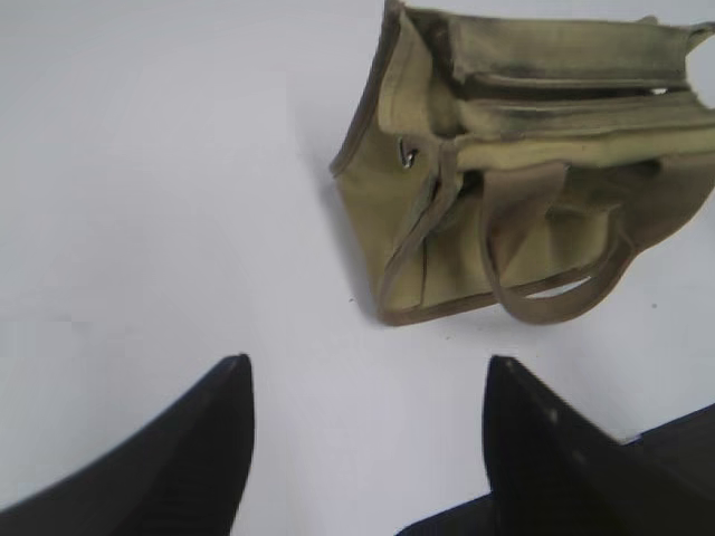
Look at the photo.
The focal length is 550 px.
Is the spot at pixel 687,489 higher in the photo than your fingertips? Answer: No.
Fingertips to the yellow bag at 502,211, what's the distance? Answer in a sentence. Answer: The yellow bag at 502,211 sits 16.2 cm from the gripper's fingertips.
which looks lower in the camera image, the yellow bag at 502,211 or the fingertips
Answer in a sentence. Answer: In the camera image, the fingertips appear lower than the yellow bag at 502,211.
